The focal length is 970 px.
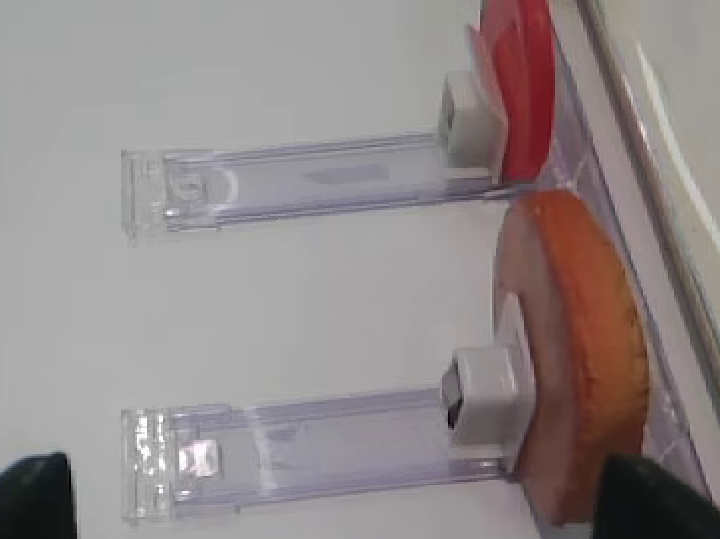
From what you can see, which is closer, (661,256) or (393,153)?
(661,256)

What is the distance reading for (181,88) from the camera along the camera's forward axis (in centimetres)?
41.2

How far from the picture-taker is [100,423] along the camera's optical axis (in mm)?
330

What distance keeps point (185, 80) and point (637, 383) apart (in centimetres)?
25.0

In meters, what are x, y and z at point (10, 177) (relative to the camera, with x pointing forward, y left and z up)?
(0.386, 0.140, 0.037)

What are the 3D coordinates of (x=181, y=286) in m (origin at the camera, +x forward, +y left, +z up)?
(0.359, 0.067, -0.006)

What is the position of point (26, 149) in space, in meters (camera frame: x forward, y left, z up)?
(0.393, 0.136, 0.049)

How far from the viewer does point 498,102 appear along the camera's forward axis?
0.35m

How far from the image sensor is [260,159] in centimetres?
39.2

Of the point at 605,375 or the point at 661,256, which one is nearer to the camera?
the point at 605,375

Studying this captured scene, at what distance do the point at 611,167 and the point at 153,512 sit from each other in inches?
8.60

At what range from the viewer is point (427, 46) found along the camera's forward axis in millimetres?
426

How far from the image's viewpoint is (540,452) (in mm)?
279

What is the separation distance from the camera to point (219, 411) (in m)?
0.33

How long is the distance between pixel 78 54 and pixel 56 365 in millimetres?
152

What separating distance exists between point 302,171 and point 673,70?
0.540 ft

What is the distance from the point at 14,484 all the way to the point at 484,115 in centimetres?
27.3

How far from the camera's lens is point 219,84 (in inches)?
16.27

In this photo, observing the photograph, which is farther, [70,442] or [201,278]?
[201,278]

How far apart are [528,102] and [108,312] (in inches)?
6.57

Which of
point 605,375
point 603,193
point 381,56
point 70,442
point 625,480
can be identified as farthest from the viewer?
point 381,56

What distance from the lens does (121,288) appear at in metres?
0.36

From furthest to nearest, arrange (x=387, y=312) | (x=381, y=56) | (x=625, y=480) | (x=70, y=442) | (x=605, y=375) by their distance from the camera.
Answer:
(x=381, y=56) → (x=387, y=312) → (x=70, y=442) → (x=605, y=375) → (x=625, y=480)
